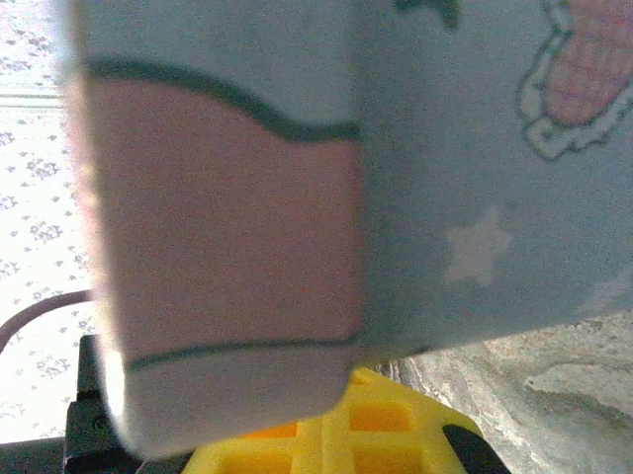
3D dist the spot at pixel (113, 440) to the spot at pixel (316, 432) (mm)	110
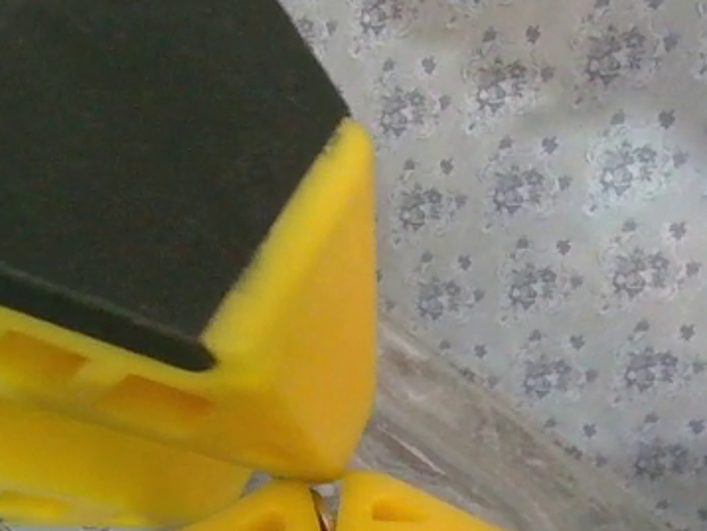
3D dist the spot at pixel (192, 338) to the spot at pixel (664, 415) (mm)	672
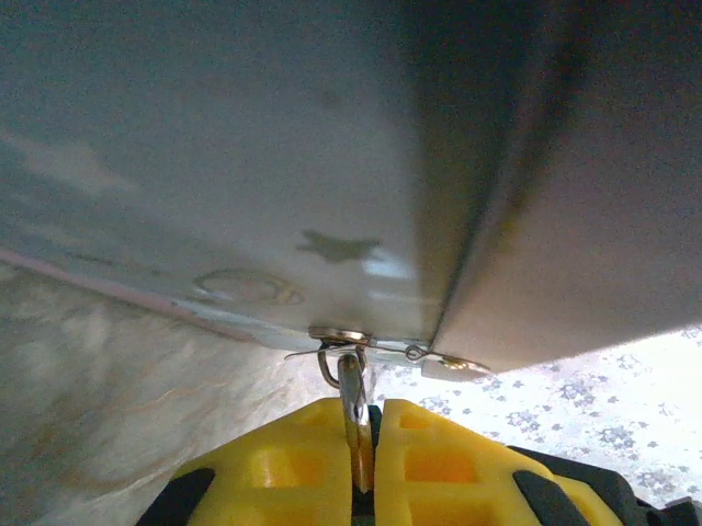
3D dist the spot at pixel (192, 328) to the spot at pixel (23, 468) (mm)	51
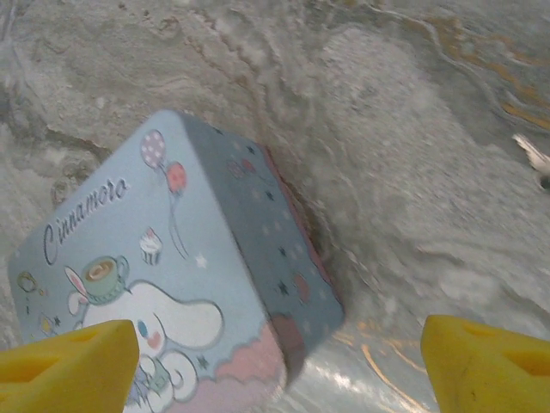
3D dist the spot at pixel (418, 91) to the spot at pixel (514, 95) (mm)	41
